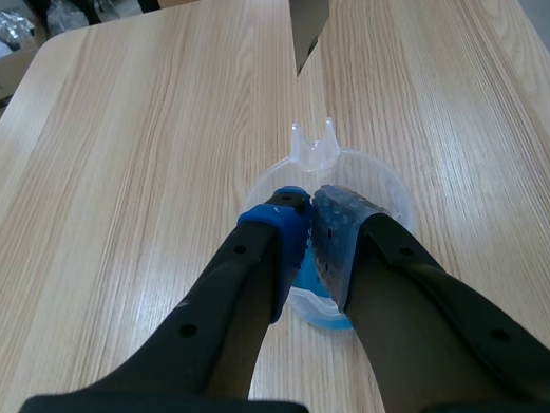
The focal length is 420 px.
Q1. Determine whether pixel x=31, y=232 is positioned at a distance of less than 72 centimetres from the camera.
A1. yes

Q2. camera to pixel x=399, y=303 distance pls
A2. The camera sees pixel x=399, y=303 at a depth of 8 centimetres.

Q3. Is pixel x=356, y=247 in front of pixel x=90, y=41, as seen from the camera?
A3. yes

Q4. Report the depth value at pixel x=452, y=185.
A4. The distance from the camera to pixel x=452, y=185 is 32 centimetres.

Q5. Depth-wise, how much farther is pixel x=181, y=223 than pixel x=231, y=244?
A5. From the camera, pixel x=181, y=223 is more distant than pixel x=231, y=244 by 26 centimetres.

